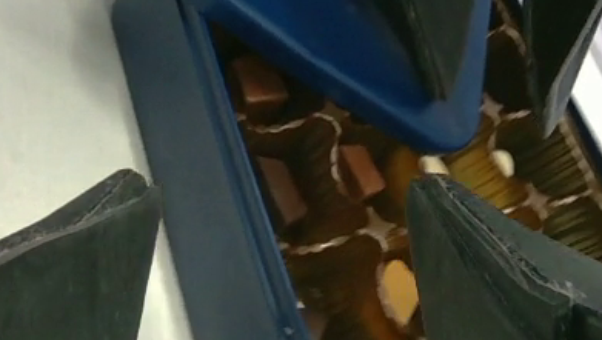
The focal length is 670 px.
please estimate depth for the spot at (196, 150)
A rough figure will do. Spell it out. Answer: Two hundred five millimetres.
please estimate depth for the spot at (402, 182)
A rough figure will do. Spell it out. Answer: Two hundred fifty-four millimetres.
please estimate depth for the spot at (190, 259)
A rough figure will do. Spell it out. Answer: Two hundred fifteen millimetres.
